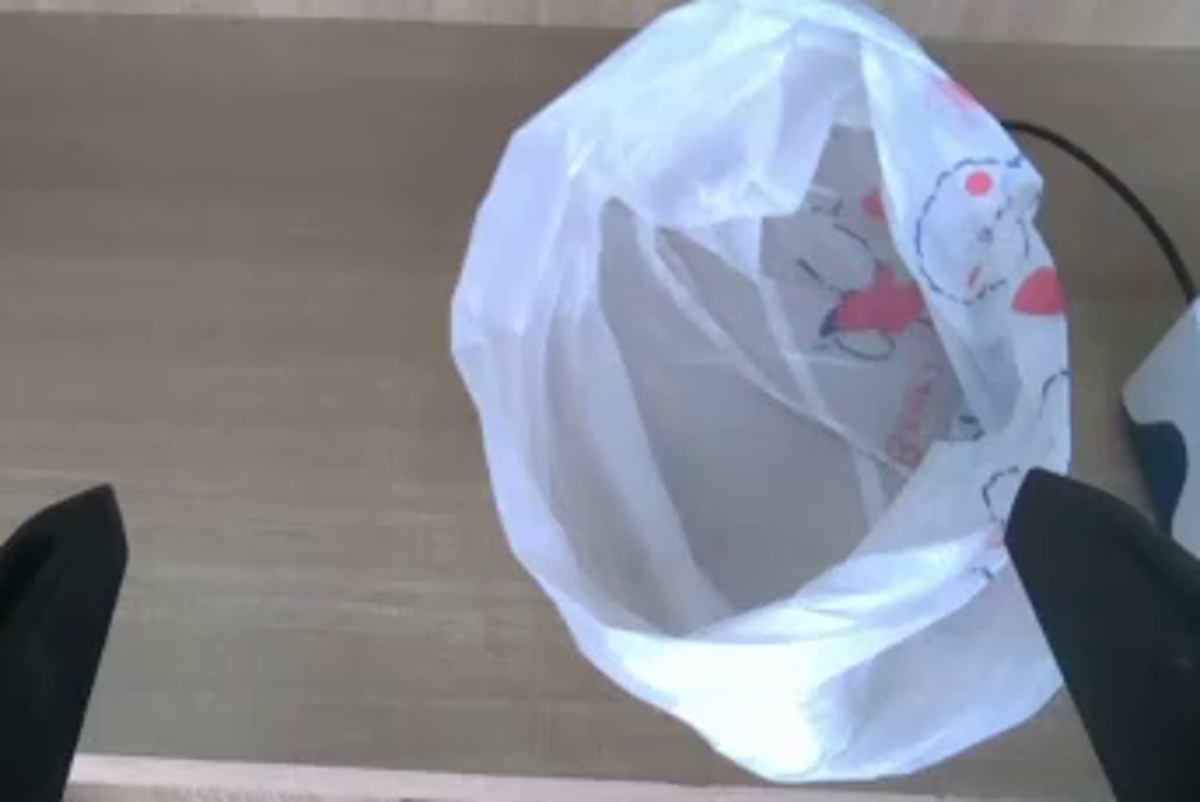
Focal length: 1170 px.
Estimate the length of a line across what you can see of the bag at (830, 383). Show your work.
Real span: about 22.3 cm
Endpoints: (476, 400), (1063, 373)
Span in pixels = sqrt((1063 - 476)^2 + (400 - 373)^2) = 588 px
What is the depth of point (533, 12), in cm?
67.9
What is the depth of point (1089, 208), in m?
0.599
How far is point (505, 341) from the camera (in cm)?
47.3
